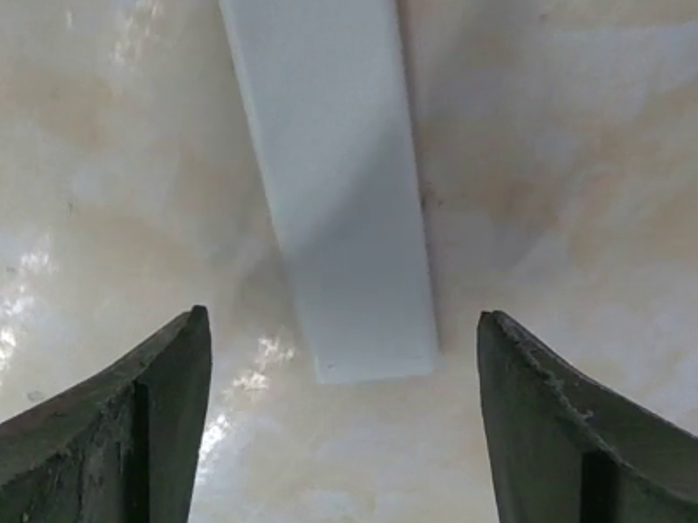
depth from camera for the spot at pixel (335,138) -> The camera is separated from the spot at pixel (335,138) by 13.9 cm.
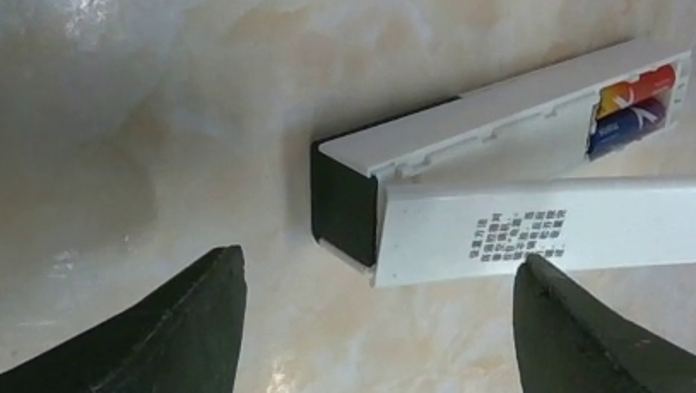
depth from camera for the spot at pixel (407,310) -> The camera is separated from the spot at pixel (407,310) by 23.4 cm.
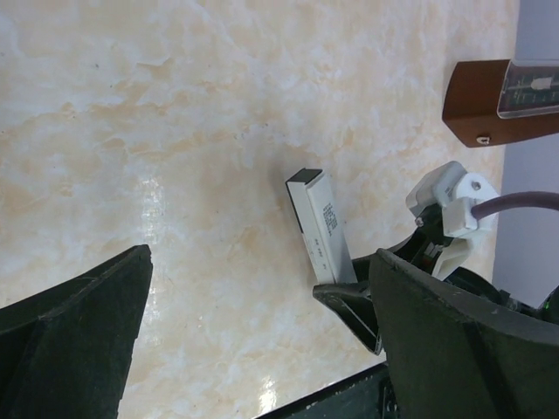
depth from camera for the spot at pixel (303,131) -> The camera is separated from the spot at pixel (303,131) by 36.2 cm.
